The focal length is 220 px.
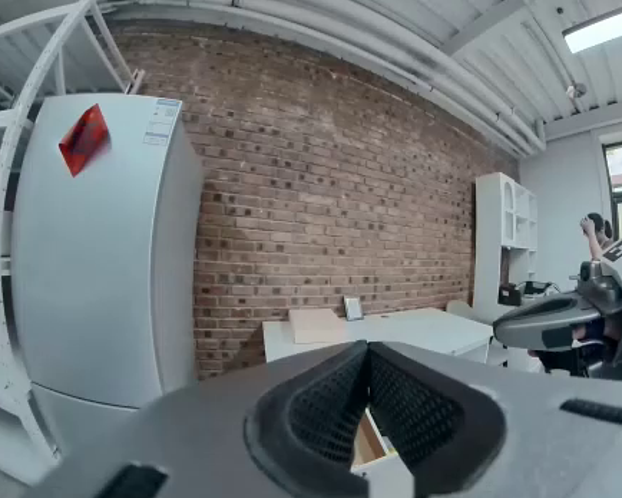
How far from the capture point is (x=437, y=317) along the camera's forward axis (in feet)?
4.083

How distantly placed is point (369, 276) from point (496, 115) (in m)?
2.022

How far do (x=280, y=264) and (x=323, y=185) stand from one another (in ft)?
1.683

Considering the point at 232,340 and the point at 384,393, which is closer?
the point at 384,393

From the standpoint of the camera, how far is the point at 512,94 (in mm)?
1309

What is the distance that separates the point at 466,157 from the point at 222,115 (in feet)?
6.666

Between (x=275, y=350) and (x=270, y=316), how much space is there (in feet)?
1.145

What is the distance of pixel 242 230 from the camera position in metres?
1.133

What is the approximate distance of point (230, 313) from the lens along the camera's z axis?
3.691 feet

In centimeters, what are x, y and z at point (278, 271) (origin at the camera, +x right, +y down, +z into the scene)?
(-17.5, 12.3, 118.9)

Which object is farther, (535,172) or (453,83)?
(535,172)

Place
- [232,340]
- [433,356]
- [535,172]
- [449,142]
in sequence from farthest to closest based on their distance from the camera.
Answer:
[535,172] → [449,142] → [232,340] → [433,356]

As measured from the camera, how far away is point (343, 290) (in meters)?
1.294

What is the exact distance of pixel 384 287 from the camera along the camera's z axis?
1376mm

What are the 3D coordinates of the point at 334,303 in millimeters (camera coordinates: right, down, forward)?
(135, 328, 1280)

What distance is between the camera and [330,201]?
1257 millimetres

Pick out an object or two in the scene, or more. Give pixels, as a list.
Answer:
- drawer (370, 444)

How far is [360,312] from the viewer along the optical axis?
125.4 cm
